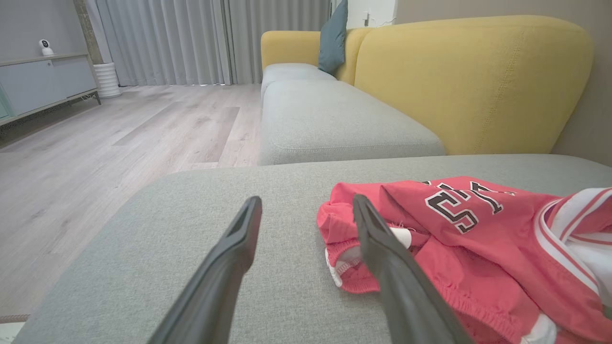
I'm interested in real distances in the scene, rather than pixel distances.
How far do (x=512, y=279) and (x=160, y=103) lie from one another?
2.937 metres

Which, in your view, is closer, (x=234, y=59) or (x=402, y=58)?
(x=402, y=58)

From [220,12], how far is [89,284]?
3735 millimetres

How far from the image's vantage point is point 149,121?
1.899 meters

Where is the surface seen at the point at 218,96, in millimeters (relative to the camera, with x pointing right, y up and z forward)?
(-1019, 999, 2701)

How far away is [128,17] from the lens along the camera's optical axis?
9.498ft

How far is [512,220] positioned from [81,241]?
44.98 inches

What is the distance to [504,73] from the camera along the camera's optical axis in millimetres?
574

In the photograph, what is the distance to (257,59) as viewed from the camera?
133.67 inches

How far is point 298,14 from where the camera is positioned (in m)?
3.185

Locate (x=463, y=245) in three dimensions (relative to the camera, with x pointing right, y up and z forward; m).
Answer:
(0.153, -0.061, 0.223)

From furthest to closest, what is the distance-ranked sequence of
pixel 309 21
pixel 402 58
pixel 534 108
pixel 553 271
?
pixel 309 21 → pixel 402 58 → pixel 534 108 → pixel 553 271

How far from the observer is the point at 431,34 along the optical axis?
835mm

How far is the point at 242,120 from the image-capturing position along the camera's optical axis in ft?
6.390

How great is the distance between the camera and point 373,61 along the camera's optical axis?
1.288 metres

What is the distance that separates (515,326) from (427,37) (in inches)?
38.73

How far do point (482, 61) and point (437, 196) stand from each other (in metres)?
0.629

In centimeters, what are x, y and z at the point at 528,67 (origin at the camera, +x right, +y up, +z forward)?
(55.1, 28.5, 54.9)

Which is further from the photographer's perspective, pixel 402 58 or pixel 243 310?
pixel 402 58

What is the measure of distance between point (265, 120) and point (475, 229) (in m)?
0.801

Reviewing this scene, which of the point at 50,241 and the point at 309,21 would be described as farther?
the point at 309,21

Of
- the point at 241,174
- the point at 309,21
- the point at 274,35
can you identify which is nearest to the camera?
the point at 241,174

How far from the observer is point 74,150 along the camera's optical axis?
139.9 cm
